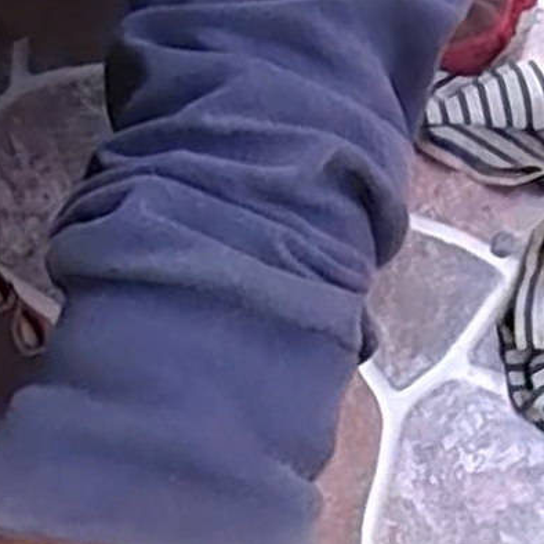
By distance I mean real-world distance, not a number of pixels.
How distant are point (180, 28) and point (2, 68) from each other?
0.408 metres

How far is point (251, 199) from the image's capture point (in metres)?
0.220

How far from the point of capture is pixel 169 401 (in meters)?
0.210

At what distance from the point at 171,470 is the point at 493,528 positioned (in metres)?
0.353

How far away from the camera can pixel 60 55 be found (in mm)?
614

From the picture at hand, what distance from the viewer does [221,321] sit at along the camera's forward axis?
0.700 ft

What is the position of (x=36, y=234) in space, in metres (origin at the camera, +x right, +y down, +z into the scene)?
(-0.124, -0.021, 0.588)

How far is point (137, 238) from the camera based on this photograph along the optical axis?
0.698 ft

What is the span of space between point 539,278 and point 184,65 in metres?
0.348

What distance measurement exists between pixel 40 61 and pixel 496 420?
32.0 centimetres

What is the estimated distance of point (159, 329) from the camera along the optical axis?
213mm

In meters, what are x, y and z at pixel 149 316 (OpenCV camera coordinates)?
(-0.023, 0.008, 0.214)

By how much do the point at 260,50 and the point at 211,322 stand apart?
6.0 cm

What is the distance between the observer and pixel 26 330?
0.544 meters

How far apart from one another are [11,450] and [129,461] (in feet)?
0.076

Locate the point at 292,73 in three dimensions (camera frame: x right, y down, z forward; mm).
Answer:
(4, -43, 231)

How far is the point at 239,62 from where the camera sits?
0.227m

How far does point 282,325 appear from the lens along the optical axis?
0.217 metres
